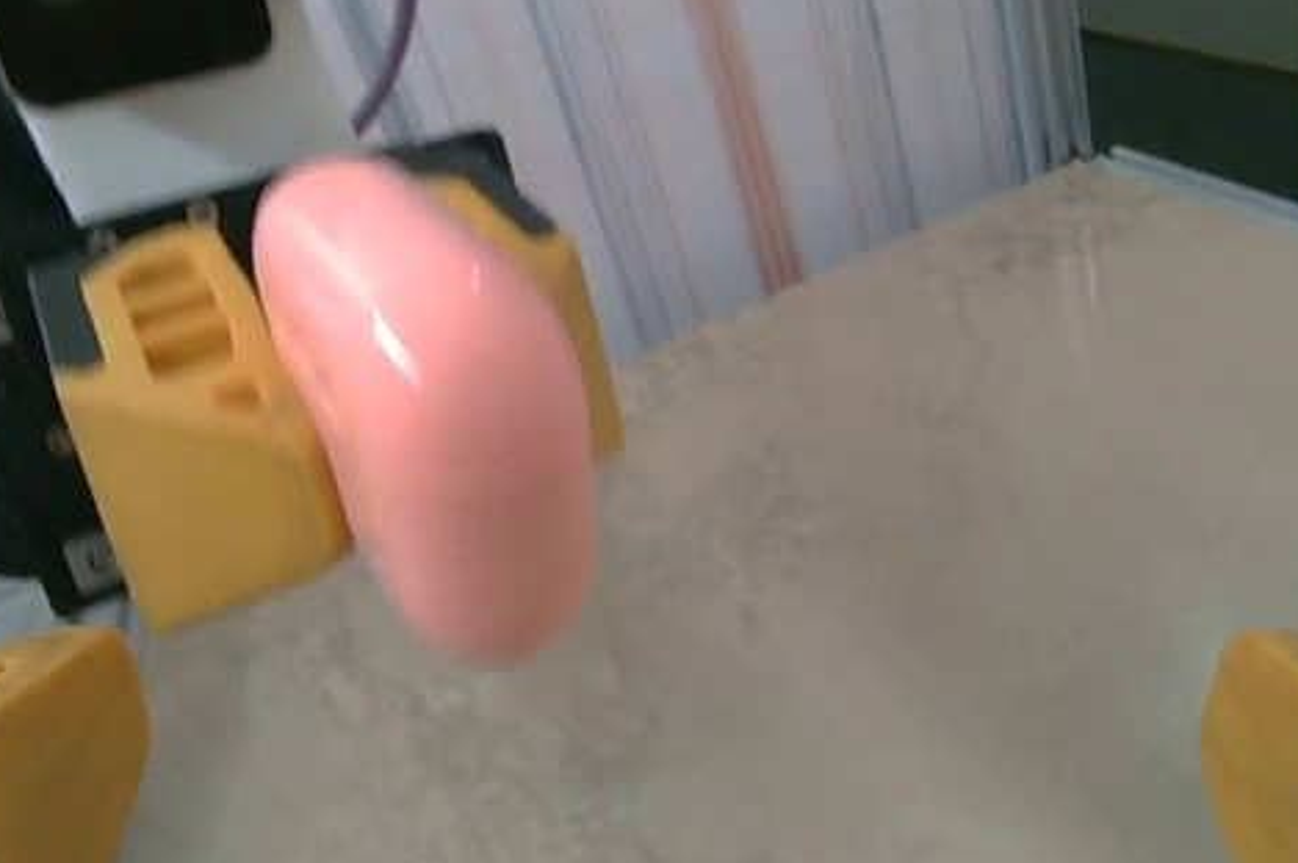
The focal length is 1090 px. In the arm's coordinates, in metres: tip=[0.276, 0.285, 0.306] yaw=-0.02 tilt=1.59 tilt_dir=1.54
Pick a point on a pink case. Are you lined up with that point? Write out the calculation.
Pink case: pixel (427, 352)
Where the gripper would land, going straight down: below the picture
Error right in the picture ≈ -0.015 m
Error up in the picture ≈ 0.016 m
Picture right, in the arm's axes = (cos(yaw), sin(yaw)) = (cos(-0.02), sin(-0.02)) = (1.000, -0.020)
Picture up, in the arm's axes = (-sin(yaw), cos(yaw)) = (0.020, 1.000)
Move = error right × picture right + error up × picture up = -0.015 × (1.000, -0.020) + 0.016 × (0.020, 1.000) = (-0.015, 0.016) m
New position = tip + move = (0.276, 0.285) + (-0.015, 0.016) = (0.261, 0.301) m
Length of the move = √((-0.015)² + 0.016²) = 0.022 m
Lined up (within 0.02 m)? 0.022 ≥ 0.02, so no
